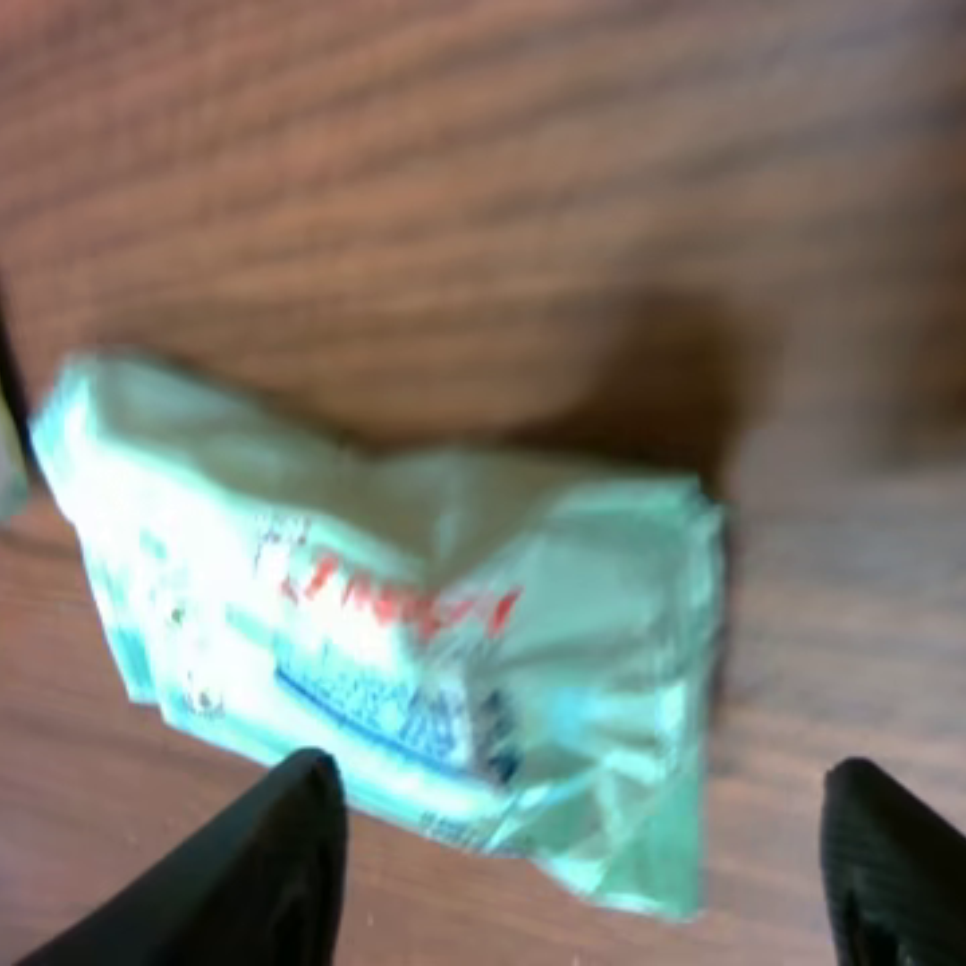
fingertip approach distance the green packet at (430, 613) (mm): 18
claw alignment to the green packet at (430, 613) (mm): left by 21 / up by 12
